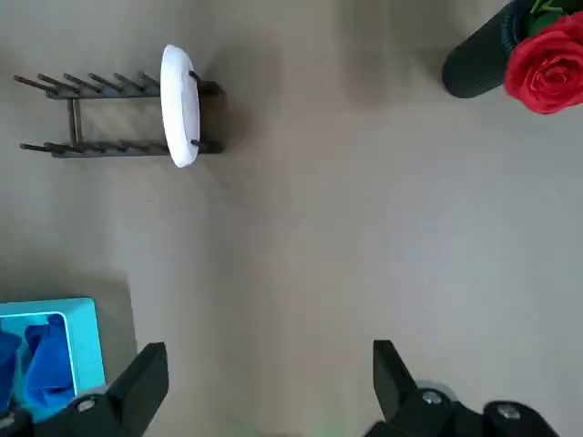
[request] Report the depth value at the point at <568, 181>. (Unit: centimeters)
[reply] about 66.1 cm
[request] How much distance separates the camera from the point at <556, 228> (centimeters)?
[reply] about 67.2 cm
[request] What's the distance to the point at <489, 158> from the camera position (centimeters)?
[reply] about 65.8 cm
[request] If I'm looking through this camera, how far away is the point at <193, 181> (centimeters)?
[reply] about 66.5 cm
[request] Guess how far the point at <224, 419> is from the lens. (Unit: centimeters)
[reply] about 72.0 cm
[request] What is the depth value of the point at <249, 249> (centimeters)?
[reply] about 68.0 cm
